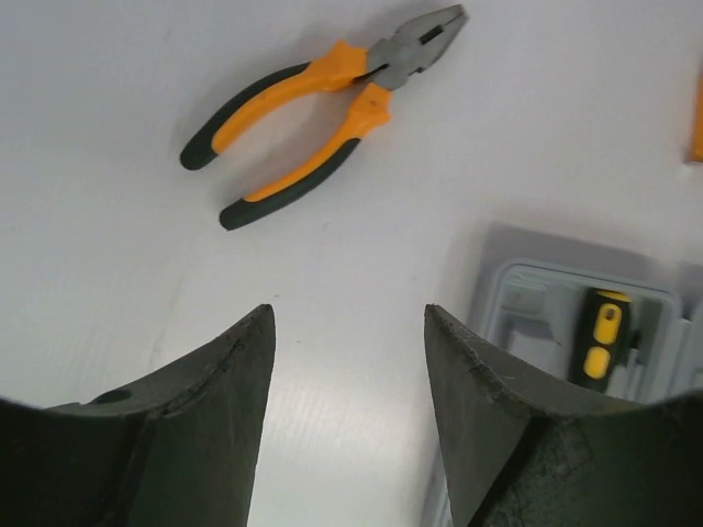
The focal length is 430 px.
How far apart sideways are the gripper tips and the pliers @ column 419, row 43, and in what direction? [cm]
3.6 centimetres to the right
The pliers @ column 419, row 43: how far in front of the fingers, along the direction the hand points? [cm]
about 14.3 centimetres
